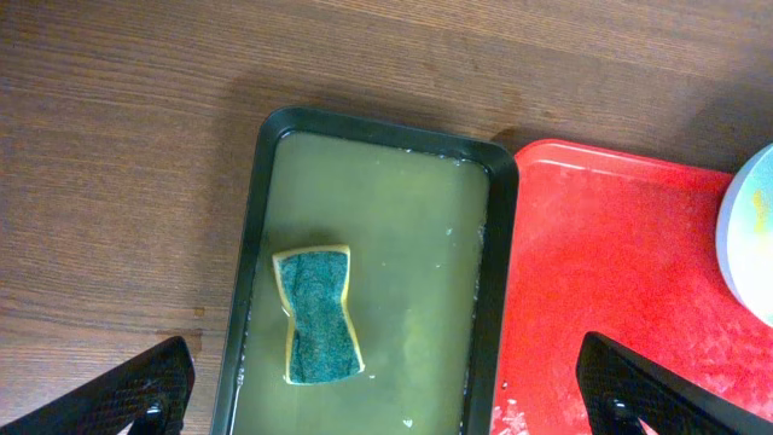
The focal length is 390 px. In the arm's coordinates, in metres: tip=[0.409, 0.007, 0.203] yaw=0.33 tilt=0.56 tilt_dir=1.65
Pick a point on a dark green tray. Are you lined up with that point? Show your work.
Dark green tray: at (291, 120)
Spot straight below the gripper: (344, 288)
Error right in the image ~ -0.040 m
Error up in the image ~ 0.120 m
Image right, in the arm's axes = (cos(yaw), sin(yaw)) = (cos(0.33), sin(0.33)) = (0.946, 0.324)
Image up, in the arm's axes = (-sin(yaw), cos(yaw)) = (-0.324, 0.946)
Move = error right * image right + error up * image up = -0.040 * (0.946, 0.324) + 0.120 * (-0.324, 0.946) = (-0.077, 0.101) m
New position = tip + move = (0.409, 0.007) + (-0.077, 0.101) = (0.332, 0.108) m
Distance to move = sqrt((-0.077)**2 + 0.101**2) = 0.127 m
Lined up (within 0.02 m)? 0.127 >= 0.02, so no
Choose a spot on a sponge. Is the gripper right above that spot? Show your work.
Sponge: at (323, 355)
Spot straight below the gripper: (344, 288)
Error right in the image ~ -0.013 m
Error up in the image ~ -0.045 m
Image right, in the arm's axes = (cos(yaw), sin(yaw)) = (cos(0.33), sin(0.33)) = (0.946, 0.324)
Image up, in the arm's axes = (-sin(yaw), cos(yaw)) = (-0.324, 0.946)
Move = error right * image right + error up * image up = -0.013 * (0.946, 0.324) + (-0.045) * (-0.324, 0.946) = (0.002, -0.047) m
New position = tip + move = (0.409, 0.007) + (0.002, -0.047) = (0.411, -0.040) m
Distance to move = sqrt(0.002**2 + (-0.047)**2) = 0.047 m
Lined up (within 0.02 m)? 0.047 >= 0.02, so no
